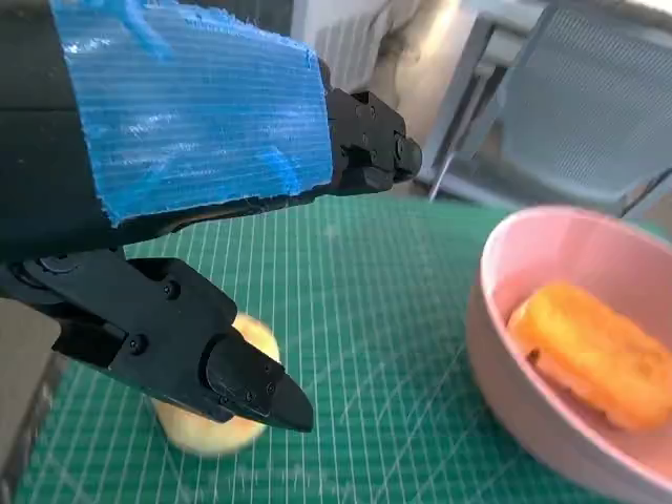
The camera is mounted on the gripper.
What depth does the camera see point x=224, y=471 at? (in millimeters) About 227 mm
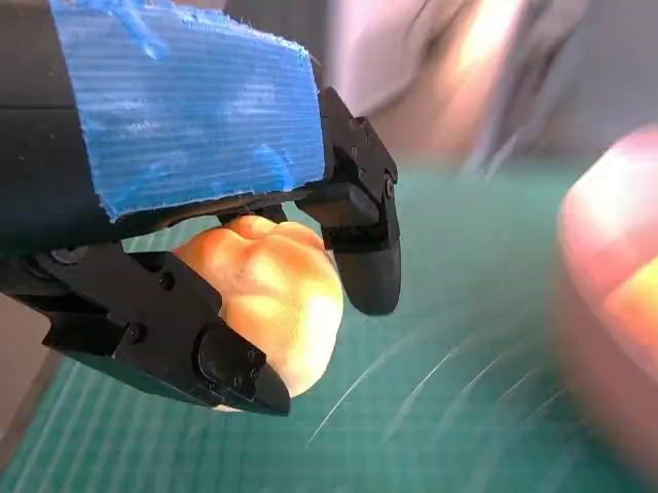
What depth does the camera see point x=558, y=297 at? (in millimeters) About 268 mm
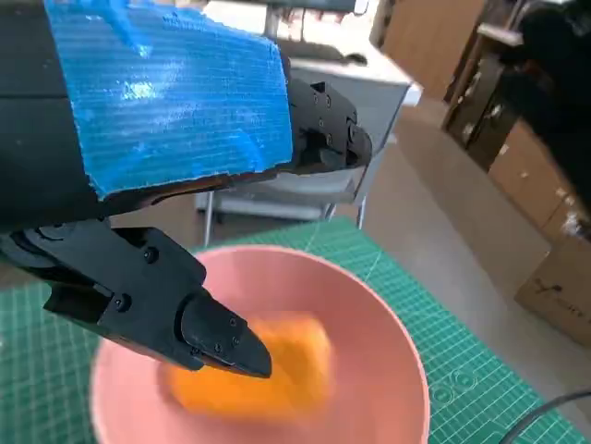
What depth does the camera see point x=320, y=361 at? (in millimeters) About 211 mm
